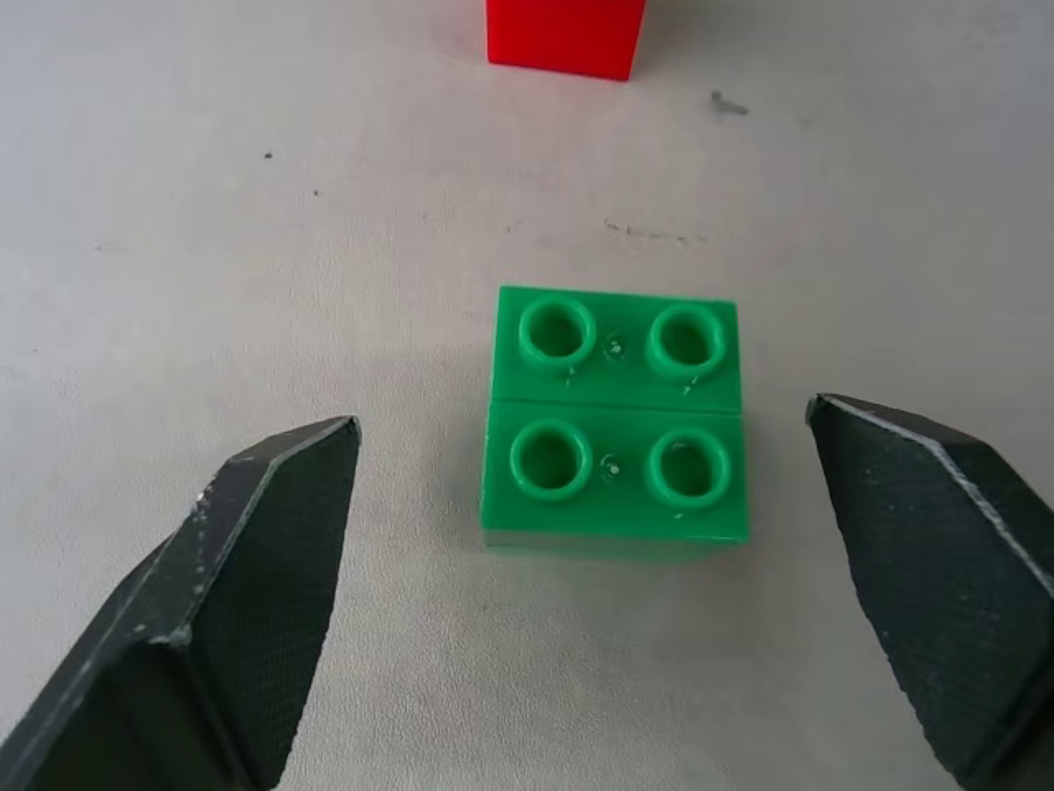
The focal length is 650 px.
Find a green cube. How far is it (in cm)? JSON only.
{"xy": [616, 454], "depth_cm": 9.0}
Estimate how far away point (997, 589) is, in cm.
6.3
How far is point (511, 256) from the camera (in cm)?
13.2
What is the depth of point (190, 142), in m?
0.139
